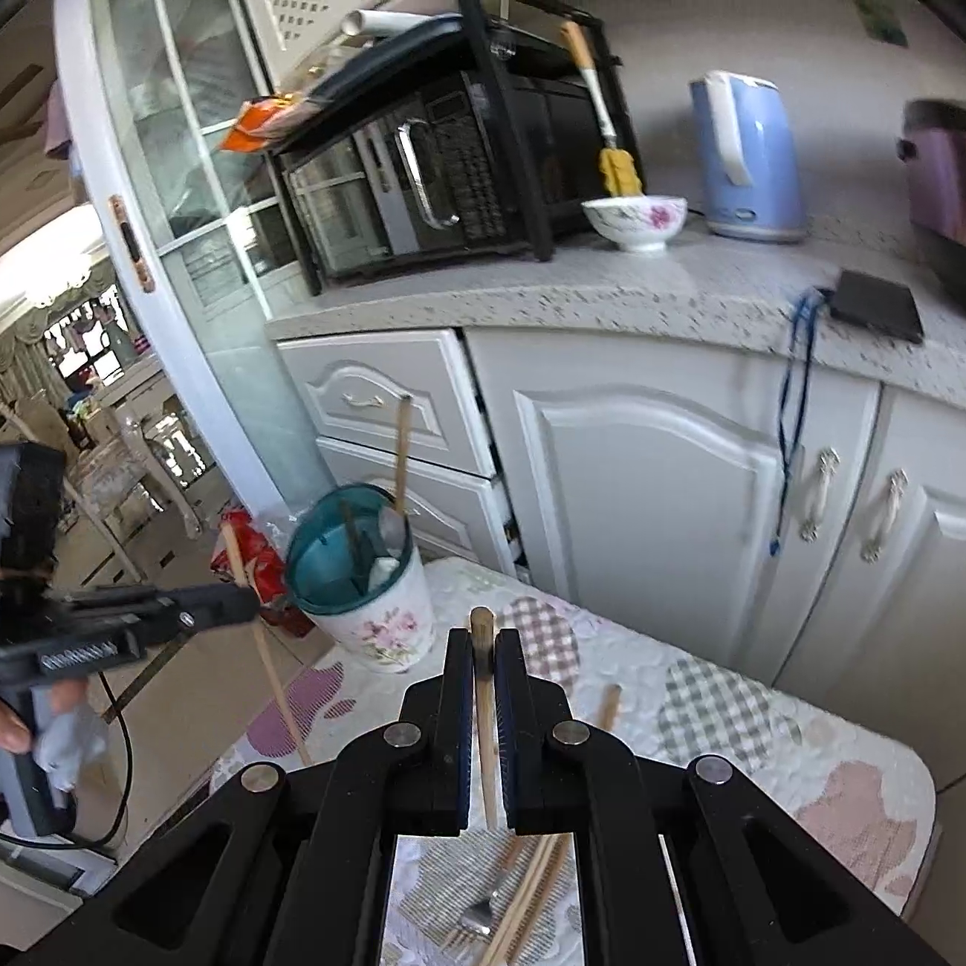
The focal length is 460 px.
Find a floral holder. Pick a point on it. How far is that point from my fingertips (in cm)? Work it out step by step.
Where the fingertips would meet: pixel (477, 654), depth ≈ 12.9 cm
Floral holder: pixel (387, 632), depth ≈ 37.3 cm
Ahead = object depth - fingertip depth = 37.3 - 12.9 = 24.4 cm
Right of the fingertips ≈ -7.3 cm
Down from the fingertips ≈ 5.1 cm
Straight-line distance = sqrt(ahead^2 + right^2 + down^2) = sqrt(24.4^2 + (-7.3)^2 + 5.1^2) = 26.0 cm
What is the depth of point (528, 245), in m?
0.480
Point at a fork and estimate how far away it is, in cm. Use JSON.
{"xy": [480, 918], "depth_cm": 23.5}
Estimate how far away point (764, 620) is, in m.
0.480
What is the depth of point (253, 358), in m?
0.791
